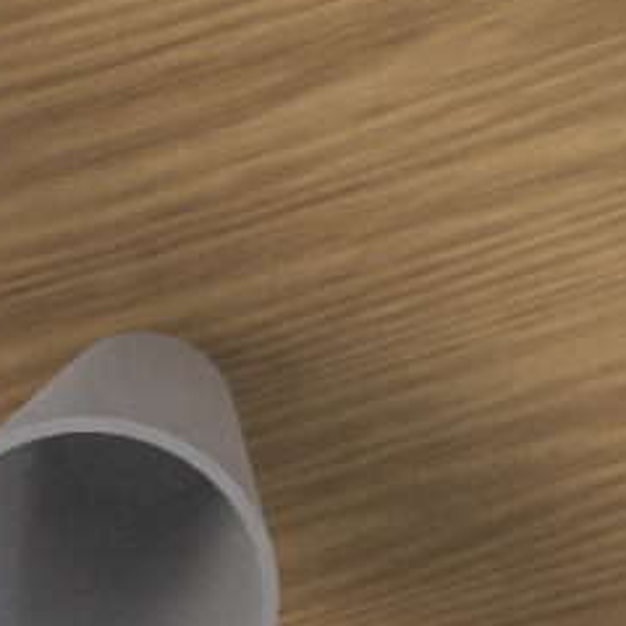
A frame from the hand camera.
**Question:** How far away from the viewer does the cup at pixel (95, 556) sit? Tell me briefly.
**Answer:** The distance between the lens and the cup at pixel (95, 556) is 12.2 inches.

**Question:** How far away from the viewer does the spot at (522, 307) sit? Tell me briefly.
**Answer:** The distance between the lens and the spot at (522, 307) is 13.2 inches.

**Question:** How far away from the viewer does the spot at (250, 425) sit? Tell me briefly.
**Answer:** The distance between the lens and the spot at (250, 425) is 13.4 inches.

**Question:** How far away from the viewer does the spot at (569, 320) sit? Tell me briefly.
**Answer:** The distance between the lens and the spot at (569, 320) is 13.2 inches.

**Question:** How far away from the viewer does the spot at (74, 588) sit? Tell me briefly.
**Answer:** The distance between the lens and the spot at (74, 588) is 11.6 inches.

